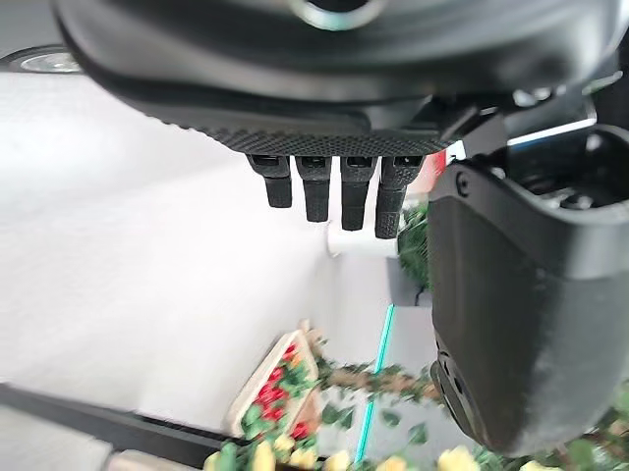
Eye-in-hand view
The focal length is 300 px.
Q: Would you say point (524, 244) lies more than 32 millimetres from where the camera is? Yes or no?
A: Yes
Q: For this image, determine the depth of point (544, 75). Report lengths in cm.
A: Around 4.7 centimetres
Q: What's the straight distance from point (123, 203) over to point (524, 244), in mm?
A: Around 855 millimetres
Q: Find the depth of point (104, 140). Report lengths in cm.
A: Around 67.3 centimetres
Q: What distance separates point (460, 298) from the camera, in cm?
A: Around 7.6 centimetres
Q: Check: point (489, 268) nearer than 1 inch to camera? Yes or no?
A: No
